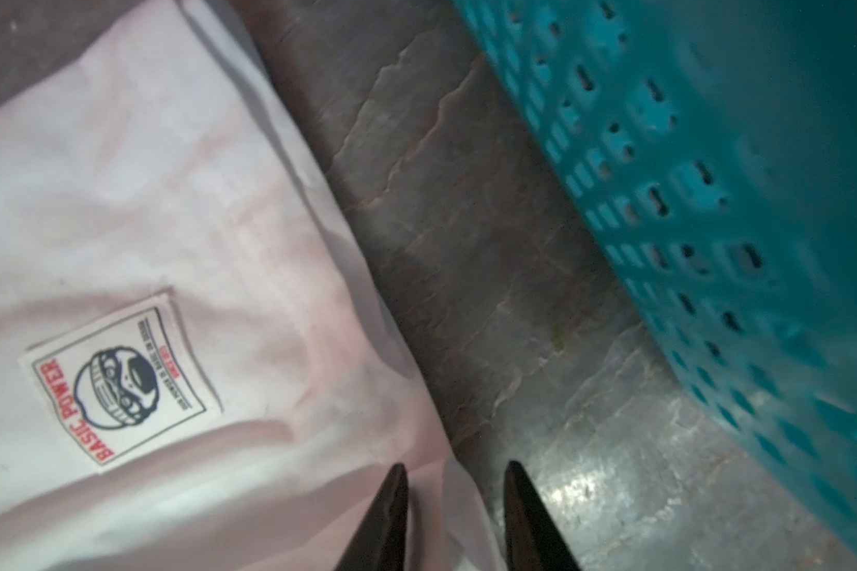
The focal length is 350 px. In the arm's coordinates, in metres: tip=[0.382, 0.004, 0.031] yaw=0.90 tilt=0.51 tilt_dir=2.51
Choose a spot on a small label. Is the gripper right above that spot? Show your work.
Small label: at (121, 381)
Spot straight below the gripper: (449, 454)
Offset right in the image ≈ -0.094 m
Offset up in the image ≈ 0.026 m
Image right, in the arm's axes = (cos(yaw), sin(yaw)) = (cos(0.90), sin(0.90)) = (0.622, 0.783)
Image up, in the arm's axes = (-sin(yaw), cos(yaw)) = (-0.783, 0.622)
Move = offset right · image right + offset up · image up = -0.094 · (0.622, 0.783) + 0.026 · (-0.783, 0.622) = (-0.079, -0.057) m
Target = tip + move = (0.382, 0.004) + (-0.079, -0.057) = (0.303, -0.053) m
Length of the move = √((-0.079)² + (-0.057)²) = 0.097 m
Lined up (within 0.02 m)? 0.097 ≥ 0.02, so no
